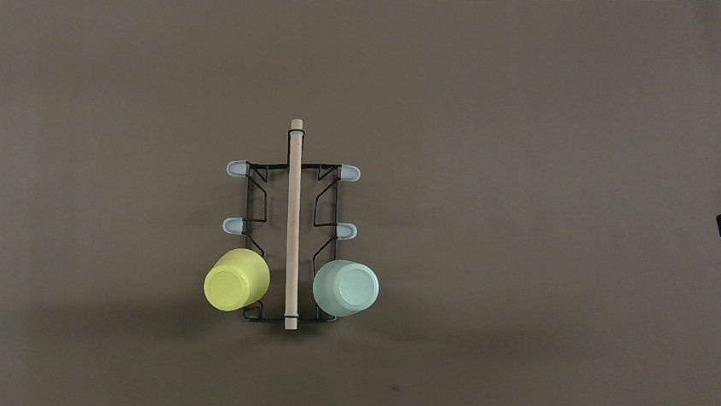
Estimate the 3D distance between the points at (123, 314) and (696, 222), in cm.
84.7
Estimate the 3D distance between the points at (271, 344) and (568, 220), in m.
0.47
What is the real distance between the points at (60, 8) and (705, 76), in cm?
98.5
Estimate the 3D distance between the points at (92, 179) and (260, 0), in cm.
37.5
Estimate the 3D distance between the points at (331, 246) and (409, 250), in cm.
11.6
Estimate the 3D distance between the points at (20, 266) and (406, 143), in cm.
59.6
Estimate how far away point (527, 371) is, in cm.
83.9
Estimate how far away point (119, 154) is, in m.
0.88
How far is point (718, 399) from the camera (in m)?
0.83
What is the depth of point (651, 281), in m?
0.85
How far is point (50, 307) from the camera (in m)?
0.84
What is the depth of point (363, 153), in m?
0.88
